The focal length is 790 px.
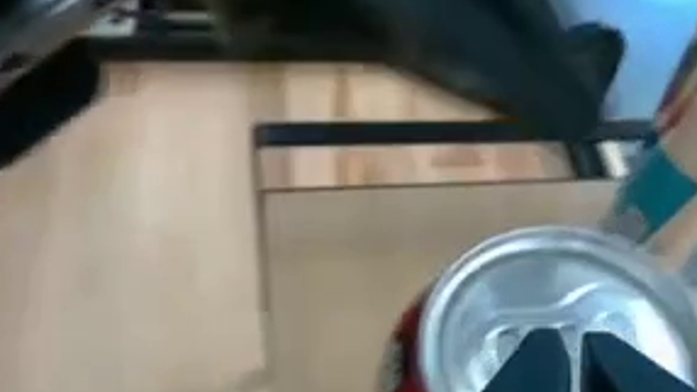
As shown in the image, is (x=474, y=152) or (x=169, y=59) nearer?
(x=474, y=152)

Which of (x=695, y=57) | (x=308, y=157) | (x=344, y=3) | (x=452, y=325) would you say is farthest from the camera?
(x=308, y=157)

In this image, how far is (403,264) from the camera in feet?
0.97

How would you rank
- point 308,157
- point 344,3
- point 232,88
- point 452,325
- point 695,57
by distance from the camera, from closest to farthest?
1. point 452,325
2. point 344,3
3. point 695,57
4. point 308,157
5. point 232,88

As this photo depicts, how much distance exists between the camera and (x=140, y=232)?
1.601 feet

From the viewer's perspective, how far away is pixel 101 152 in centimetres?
52.7

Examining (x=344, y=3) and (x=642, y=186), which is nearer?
(x=344, y=3)

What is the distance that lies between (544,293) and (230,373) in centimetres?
31.5

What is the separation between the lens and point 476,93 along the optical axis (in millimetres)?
153

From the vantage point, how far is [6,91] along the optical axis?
6.86 inches

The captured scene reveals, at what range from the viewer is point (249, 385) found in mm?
424

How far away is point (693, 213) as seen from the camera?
245 mm

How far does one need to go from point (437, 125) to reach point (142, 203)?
0.638 ft

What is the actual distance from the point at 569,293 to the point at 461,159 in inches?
15.37

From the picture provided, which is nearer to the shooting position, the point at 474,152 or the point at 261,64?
the point at 474,152

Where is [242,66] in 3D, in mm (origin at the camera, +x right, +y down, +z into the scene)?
(-70, -90, 590)

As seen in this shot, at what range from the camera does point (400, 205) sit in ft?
1.03

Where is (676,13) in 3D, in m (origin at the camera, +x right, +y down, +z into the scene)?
(0.925, -0.525, 2.138)

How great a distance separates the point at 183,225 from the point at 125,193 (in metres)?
0.04

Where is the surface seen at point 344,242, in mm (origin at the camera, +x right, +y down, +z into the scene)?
(0, 17, 302)

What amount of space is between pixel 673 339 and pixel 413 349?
0.149ft

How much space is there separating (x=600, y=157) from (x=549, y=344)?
0.827 feet

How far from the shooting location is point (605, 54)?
1.921 ft
